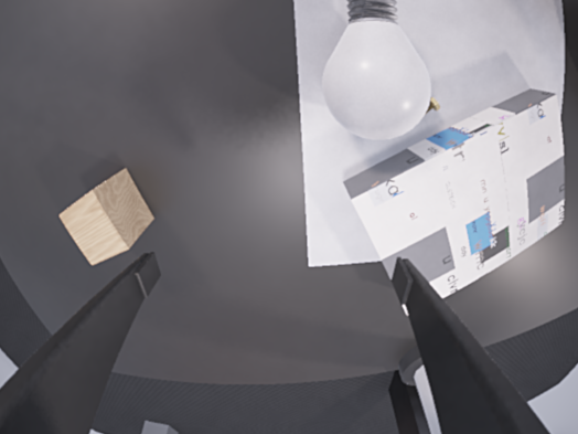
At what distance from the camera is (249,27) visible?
0.13 meters

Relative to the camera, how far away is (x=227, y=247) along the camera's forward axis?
0.20m

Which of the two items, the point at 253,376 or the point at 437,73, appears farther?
the point at 253,376

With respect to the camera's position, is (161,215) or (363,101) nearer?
(363,101)

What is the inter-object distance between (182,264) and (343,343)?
17.9 cm

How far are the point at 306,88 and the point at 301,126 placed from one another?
2.4 centimetres

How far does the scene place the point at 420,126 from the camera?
158 millimetres

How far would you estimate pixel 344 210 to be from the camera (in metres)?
0.19

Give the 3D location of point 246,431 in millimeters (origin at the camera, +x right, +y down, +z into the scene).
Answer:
(-447, 2085, 2068)

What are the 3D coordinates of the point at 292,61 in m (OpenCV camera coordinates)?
(0.001, -0.092, 0.143)

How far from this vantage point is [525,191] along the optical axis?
146 millimetres

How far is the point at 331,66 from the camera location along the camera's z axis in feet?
0.37

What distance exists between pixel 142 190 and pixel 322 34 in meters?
0.16

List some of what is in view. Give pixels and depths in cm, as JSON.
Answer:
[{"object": "cube", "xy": [108, 218], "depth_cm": 14.4}, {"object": "bolt", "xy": [432, 105], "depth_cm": 14.5}, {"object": "bulb", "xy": [375, 66], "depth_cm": 9.8}, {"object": "book", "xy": [468, 192], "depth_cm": 14.9}]

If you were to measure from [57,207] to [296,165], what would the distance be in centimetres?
21.8

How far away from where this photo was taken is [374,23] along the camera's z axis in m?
0.10

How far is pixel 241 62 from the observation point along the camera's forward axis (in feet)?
0.47

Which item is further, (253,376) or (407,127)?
(253,376)
